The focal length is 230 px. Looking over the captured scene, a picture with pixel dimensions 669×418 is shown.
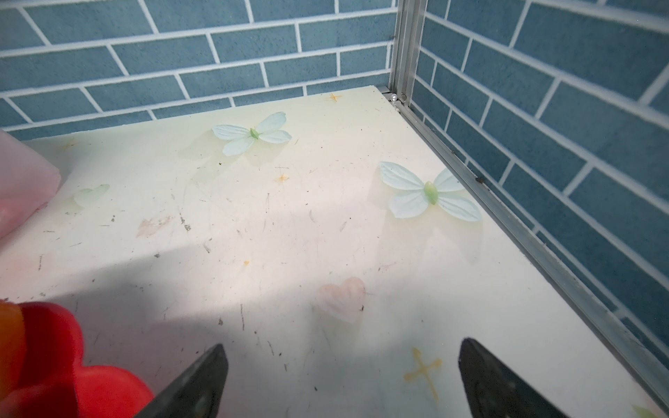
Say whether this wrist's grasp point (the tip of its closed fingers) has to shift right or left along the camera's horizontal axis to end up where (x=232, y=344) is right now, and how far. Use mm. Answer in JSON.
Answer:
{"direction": "left", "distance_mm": 72}

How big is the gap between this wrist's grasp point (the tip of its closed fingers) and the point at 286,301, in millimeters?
92

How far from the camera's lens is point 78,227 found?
0.229 meters

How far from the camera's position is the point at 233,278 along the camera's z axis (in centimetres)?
19.0

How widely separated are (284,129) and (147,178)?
0.570 ft

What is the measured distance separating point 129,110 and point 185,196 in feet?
0.793

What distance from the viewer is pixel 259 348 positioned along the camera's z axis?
15.7cm

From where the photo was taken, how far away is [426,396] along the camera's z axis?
0.455ft

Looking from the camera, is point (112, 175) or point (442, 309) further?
point (112, 175)

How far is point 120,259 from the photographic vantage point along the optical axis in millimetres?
205

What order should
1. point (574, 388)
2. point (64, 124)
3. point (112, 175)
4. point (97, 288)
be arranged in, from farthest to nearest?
point (64, 124) > point (112, 175) > point (97, 288) > point (574, 388)

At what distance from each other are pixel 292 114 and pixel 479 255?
30.5 centimetres

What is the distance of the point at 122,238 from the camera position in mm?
219

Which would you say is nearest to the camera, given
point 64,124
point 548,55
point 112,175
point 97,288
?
point 97,288

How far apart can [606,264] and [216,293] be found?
329 mm

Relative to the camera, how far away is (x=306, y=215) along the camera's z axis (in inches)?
9.09

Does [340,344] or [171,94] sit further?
[171,94]

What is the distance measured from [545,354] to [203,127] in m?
0.431

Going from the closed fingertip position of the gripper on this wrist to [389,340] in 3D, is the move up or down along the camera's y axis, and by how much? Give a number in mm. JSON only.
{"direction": "down", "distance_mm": 27}

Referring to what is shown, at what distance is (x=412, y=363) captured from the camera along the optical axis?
0.492 feet

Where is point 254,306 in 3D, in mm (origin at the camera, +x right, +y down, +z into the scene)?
(-64, 62, 176)

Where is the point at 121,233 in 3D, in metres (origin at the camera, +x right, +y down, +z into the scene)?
(-0.208, 0.014, 0.223)

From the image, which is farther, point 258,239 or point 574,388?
point 258,239

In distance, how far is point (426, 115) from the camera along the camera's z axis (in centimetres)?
41.5

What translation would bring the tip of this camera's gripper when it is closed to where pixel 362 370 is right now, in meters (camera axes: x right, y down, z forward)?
(0.015, 0.039, 0.054)

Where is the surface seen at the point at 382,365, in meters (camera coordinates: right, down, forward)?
(0.027, 0.088, 0.150)

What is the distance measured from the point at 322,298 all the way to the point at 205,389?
10.5 cm
